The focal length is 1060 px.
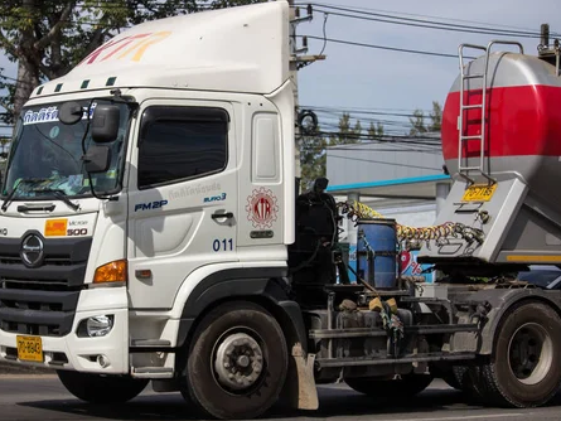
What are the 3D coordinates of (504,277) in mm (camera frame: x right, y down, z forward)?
(2541, 764, 12088)

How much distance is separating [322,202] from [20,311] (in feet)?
10.6

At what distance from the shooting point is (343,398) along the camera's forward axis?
41.2 ft

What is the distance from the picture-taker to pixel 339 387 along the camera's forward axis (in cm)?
1415

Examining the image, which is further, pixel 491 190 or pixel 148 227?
pixel 491 190

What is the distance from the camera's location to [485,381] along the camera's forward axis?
37.2ft

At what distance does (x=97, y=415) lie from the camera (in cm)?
1008

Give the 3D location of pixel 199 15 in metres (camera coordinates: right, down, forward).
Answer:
(-0.80, -1.94, 10.57)

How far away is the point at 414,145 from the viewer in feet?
125

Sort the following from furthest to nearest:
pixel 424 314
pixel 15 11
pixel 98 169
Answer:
1. pixel 15 11
2. pixel 424 314
3. pixel 98 169

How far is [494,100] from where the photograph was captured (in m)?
11.9

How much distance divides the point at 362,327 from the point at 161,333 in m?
2.17

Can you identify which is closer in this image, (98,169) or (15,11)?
(98,169)

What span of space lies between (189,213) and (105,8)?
415 inches

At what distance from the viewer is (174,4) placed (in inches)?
824

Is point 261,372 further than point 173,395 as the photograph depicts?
No

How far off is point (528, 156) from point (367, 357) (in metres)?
2.93

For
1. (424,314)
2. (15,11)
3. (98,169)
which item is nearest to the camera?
(98,169)

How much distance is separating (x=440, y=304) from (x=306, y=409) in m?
2.19

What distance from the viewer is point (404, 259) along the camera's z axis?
12.0 m

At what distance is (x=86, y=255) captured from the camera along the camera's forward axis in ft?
29.6

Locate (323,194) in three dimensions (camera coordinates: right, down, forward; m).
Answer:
(0.44, -0.16, 10.83)

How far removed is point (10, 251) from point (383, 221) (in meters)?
3.96
